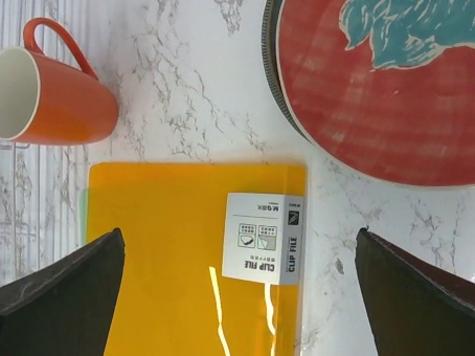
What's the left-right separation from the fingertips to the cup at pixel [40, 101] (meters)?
left 0.164 m
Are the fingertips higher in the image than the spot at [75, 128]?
no
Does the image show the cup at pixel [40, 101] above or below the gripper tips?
above
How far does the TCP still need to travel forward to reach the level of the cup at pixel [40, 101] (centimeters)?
19.0 cm
